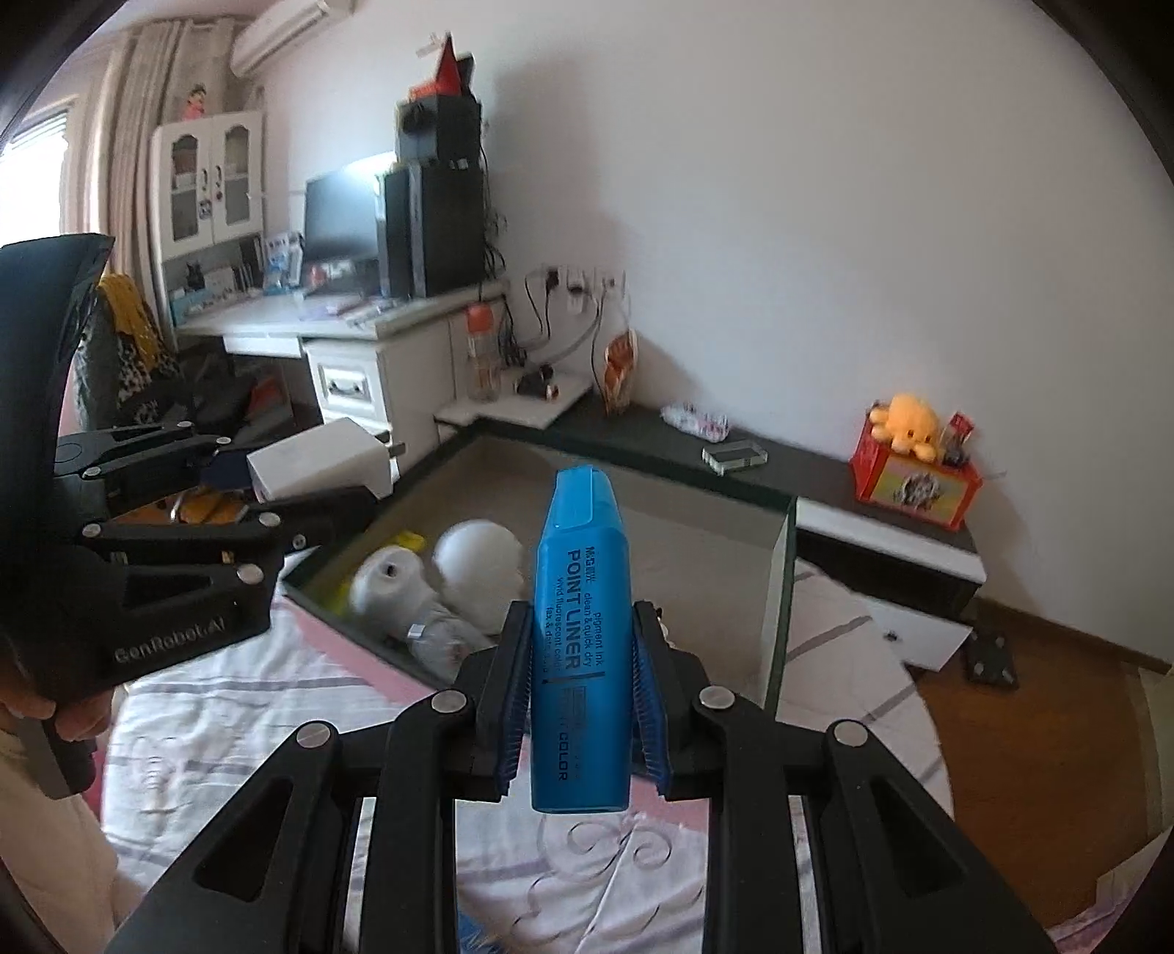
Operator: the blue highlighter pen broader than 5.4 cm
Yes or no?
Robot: No.
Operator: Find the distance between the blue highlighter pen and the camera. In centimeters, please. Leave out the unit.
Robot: 9.3
